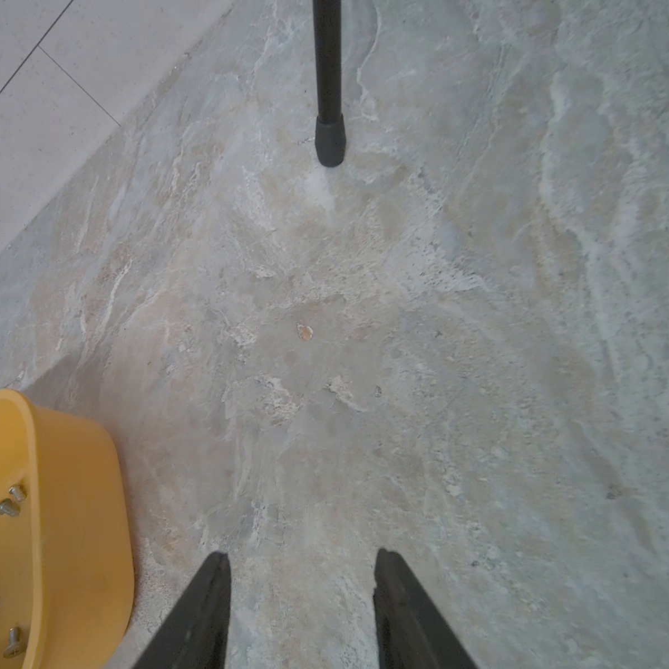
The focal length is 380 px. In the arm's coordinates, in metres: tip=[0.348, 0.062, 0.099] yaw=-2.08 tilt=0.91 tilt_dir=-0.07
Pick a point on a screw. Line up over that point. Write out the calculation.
Screw: pixel (14, 644)
Going straight down, the gripper lands at: (397, 537)
Gap right in the picture ≈ -0.262 m
Gap up in the picture ≈ -0.074 m
Picture right, in the arm's axes = (cos(yaw), sin(yaw)) = (cos(-2.08), sin(-2.08)) = (-0.487, -0.873)
Picture up, in the arm's axes = (-sin(yaw), cos(yaw)) = (0.873, -0.487)
Move = gap right × picture right + gap up × picture up = -0.262 × (-0.487, -0.873) + (-0.074) × (0.873, -0.487) = (0.063, 0.265) m
New position = tip + move = (0.348, 0.062) + (0.063, 0.265) = (0.411, 0.327) m
Distance to move = √(0.063² + 0.265²) = 0.272 m
Lined up to begin with (within 0.02 m)? 0.272 ≥ 0.02, so no
